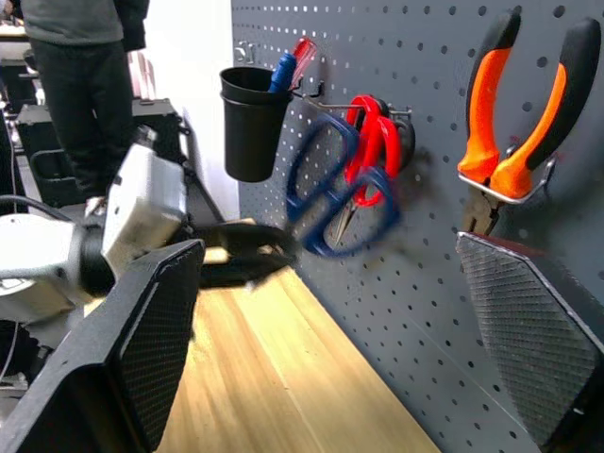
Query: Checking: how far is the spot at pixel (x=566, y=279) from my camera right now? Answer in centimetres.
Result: 7.1 centimetres
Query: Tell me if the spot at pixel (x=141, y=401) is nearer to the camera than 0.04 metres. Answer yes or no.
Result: No
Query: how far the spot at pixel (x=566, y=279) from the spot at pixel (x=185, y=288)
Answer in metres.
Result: 0.081 metres
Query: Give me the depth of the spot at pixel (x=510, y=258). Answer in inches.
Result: 3.2 inches
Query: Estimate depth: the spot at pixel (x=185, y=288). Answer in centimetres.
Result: 9.0 centimetres
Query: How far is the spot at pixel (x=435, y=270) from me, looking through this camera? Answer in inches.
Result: 12.9 inches
